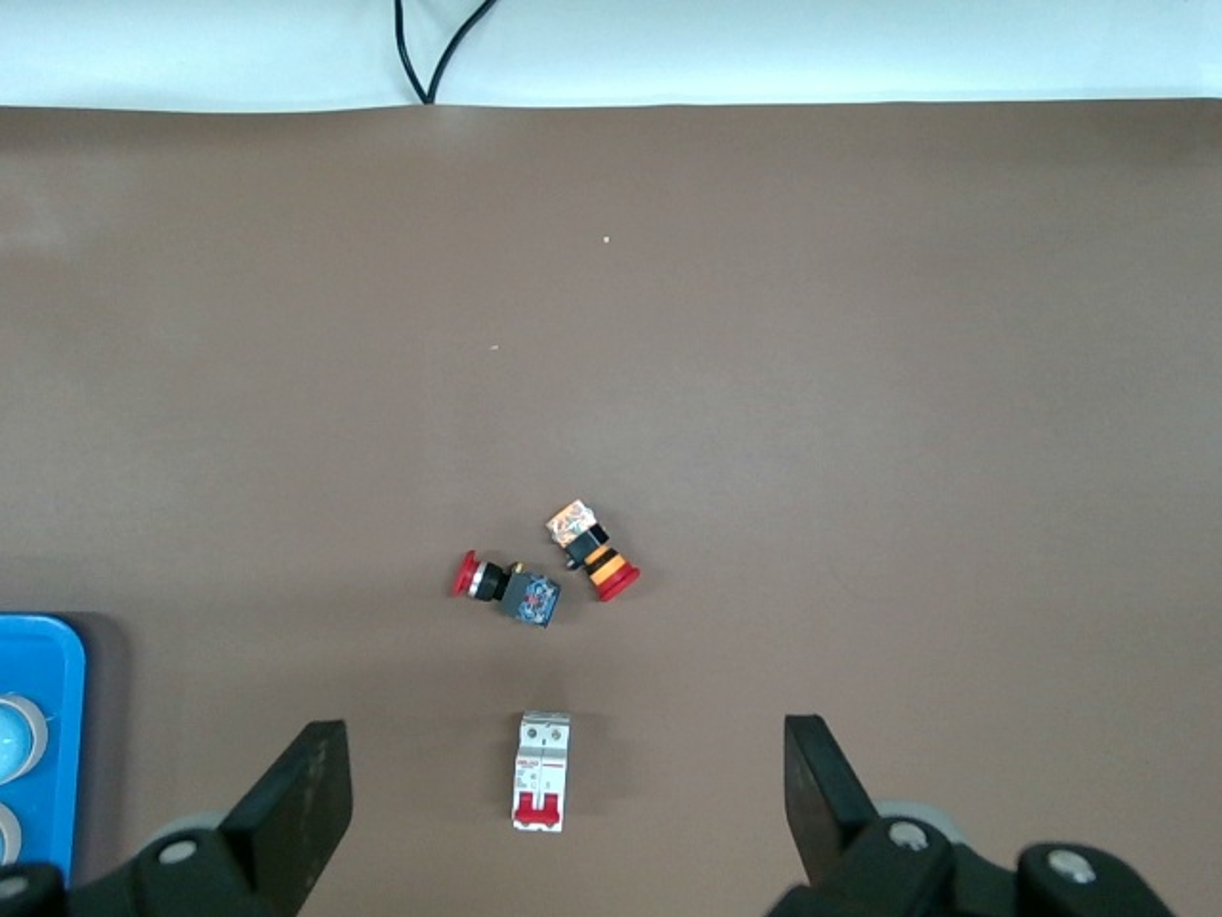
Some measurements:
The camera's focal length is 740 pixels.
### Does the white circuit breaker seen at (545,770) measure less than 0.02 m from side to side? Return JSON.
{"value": false}

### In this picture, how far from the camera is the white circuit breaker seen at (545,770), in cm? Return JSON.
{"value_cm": 51.7}

